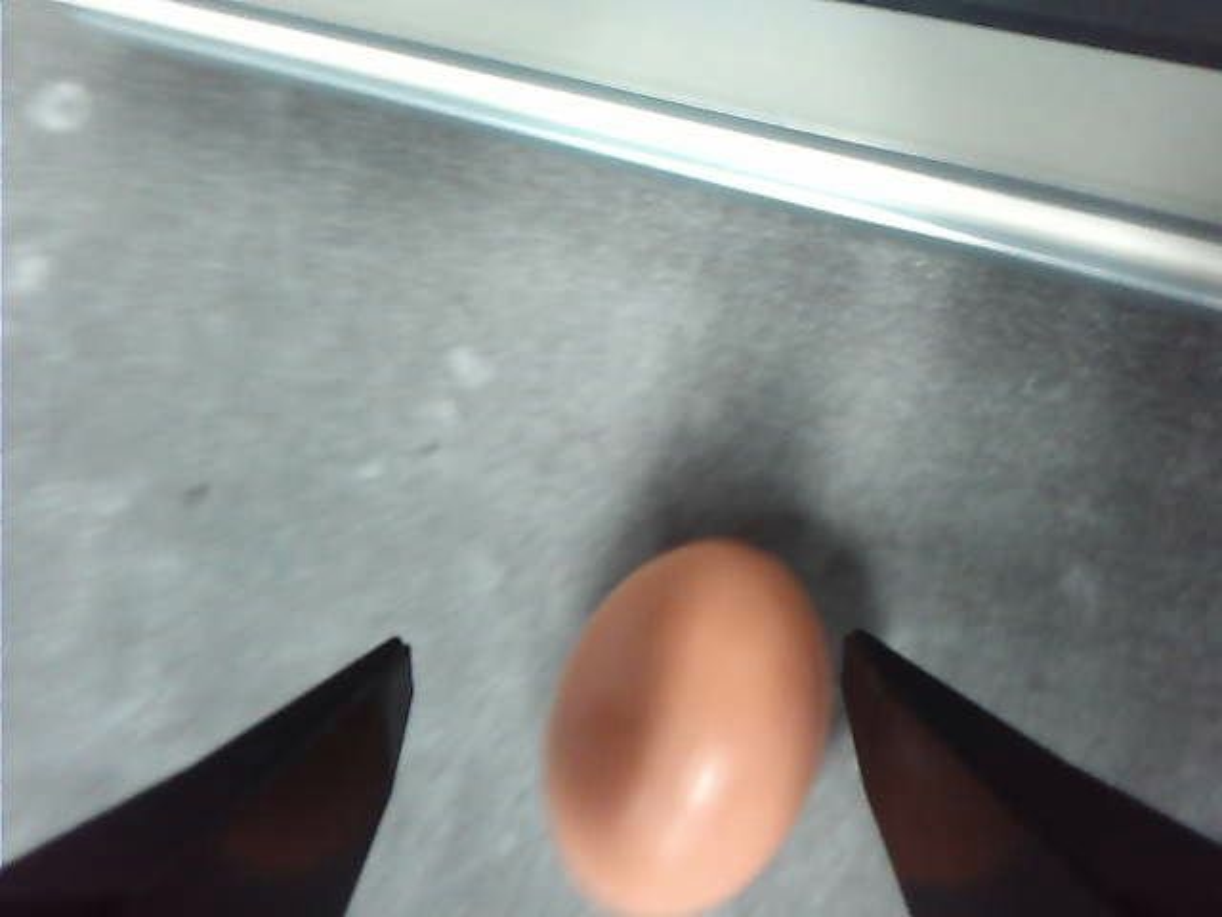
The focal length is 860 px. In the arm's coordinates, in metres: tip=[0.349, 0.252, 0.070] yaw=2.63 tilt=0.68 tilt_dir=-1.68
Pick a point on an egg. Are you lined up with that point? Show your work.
Egg: at (692, 723)
Where the gripper would land if lowered straight down: (644, 663)
Gap right in the picture ≈ 0.007 m
Gap up in the picture ≈ -0.009 m
Picture right, in the arm's axes = (cos(yaw), sin(yaw)) = (cos(2.63), sin(2.63)) = (-0.872, 0.490)
Picture up, in the arm's axes = (-sin(yaw), cos(yaw)) = (-0.490, -0.872)
Move = gap right · picture right + gap up · picture up = 0.007 · (-0.872, 0.490) + (-0.009) · (-0.490, -0.872) = (-0.002, 0.011) m
Target = tip + move = (0.349, 0.252) + (-0.002, 0.011) = (0.347, 0.263) m
Length of the move = √((-0.002)² + 0.011²) = 0.011 m
Lined up (within 0.02 m)? 0.011 < 0.02, so yes
